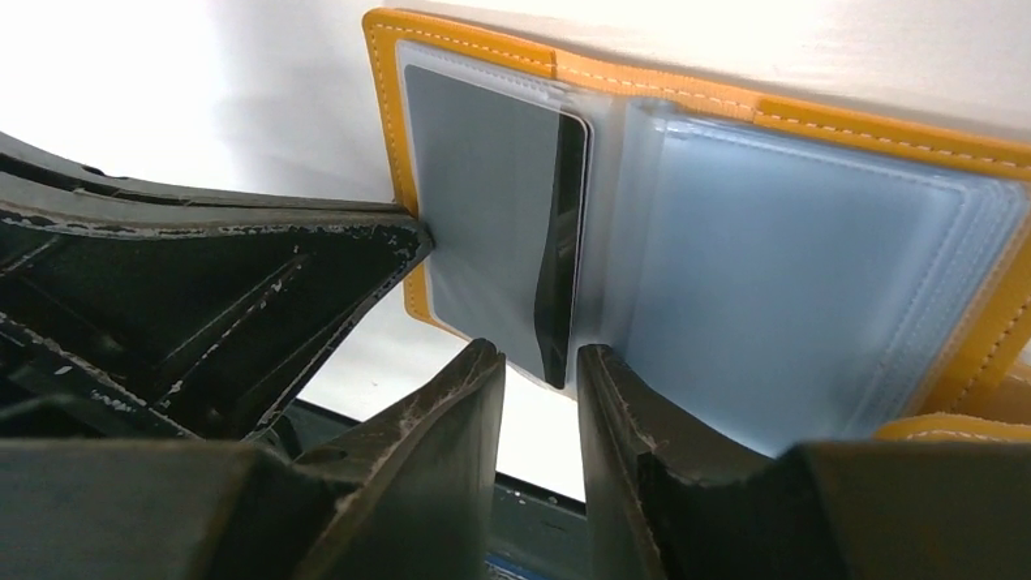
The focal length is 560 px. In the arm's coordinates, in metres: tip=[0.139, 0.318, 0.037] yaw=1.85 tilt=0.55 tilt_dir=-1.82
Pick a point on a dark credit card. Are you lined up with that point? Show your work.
Dark credit card: pixel (563, 273)
Spot straight below the gripper: (561, 324)
Gap right in the image ≈ 0.000 m
Gap up in the image ≈ 0.017 m
Image right, in the arm's axes = (cos(yaw), sin(yaw)) = (cos(1.85), sin(1.85)) = (-0.276, 0.961)
Image up, in the arm's axes = (-sin(yaw), cos(yaw)) = (-0.961, -0.276)
Move = gap right × image right + gap up × image up = 0.000 × (-0.276, 0.961) + 0.017 × (-0.961, -0.276) = (-0.016, -0.005) m
New position = tip + move = (0.139, 0.318) + (-0.016, -0.005) = (0.123, 0.313) m
Distance to move = √((-0.016)² + (-0.005)²) = 0.017 m
Lined up (within 0.02 m)? 0.017 < 0.02, so yes
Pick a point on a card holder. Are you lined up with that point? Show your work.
Card holder: pixel (808, 117)
Spot straight below the gripper: (561, 324)
Gap right in the image ≈ 0.049 m
Gap up in the image ≈ 0.066 m
Image right, in the arm's axes = (cos(yaw), sin(yaw)) = (cos(1.85), sin(1.85)) = (-0.276, 0.961)
Image up, in the arm's axes = (-sin(yaw), cos(yaw)) = (-0.961, -0.276)
Move = gap right × image right + gap up × image up = 0.049 × (-0.276, 0.961) + 0.066 × (-0.961, -0.276) = (-0.077, 0.029) m
New position = tip + move = (0.139, 0.318) + (-0.077, 0.029) = (0.062, 0.347) m
Distance to move = √((-0.077)² + 0.029²) = 0.082 m
Lined up (within 0.02 m)? 0.082 ≥ 0.02, so no
